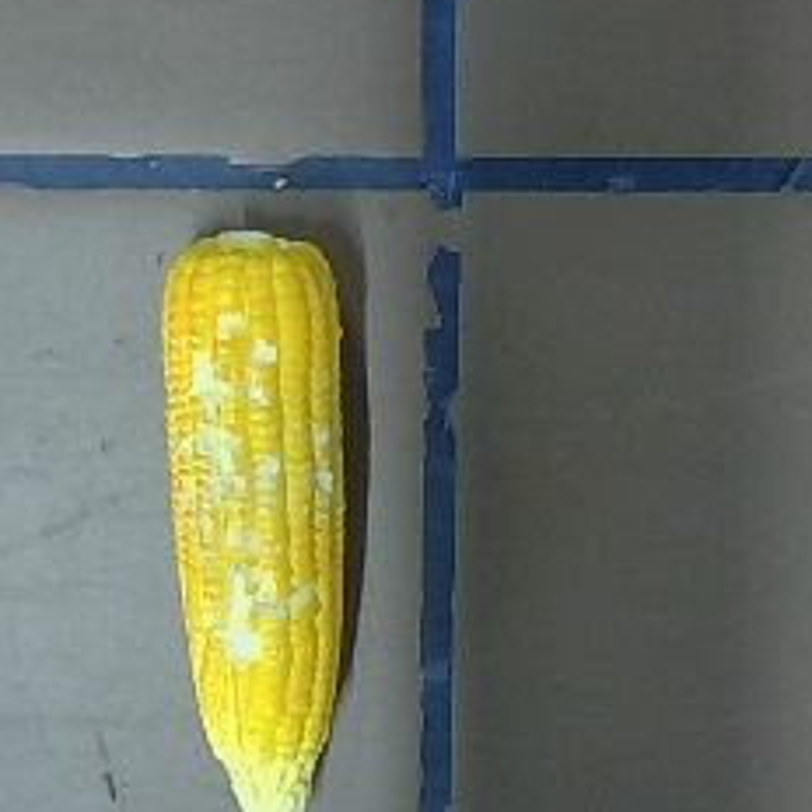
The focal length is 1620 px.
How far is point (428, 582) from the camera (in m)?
0.50
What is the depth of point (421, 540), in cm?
49.9
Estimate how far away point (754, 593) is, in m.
0.50
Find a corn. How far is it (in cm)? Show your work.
Position in the image: (250, 320)
Opposite edges: (176, 539), (341, 535)
Apparent size = √((341 - 176)² + (539 - 535)²) = 165 px
Physical size ≈ 4.7 cm
Distance from the camera = focal length · physical size / apparent size = 1620 · 4.7 / 165 = 46.1 cm
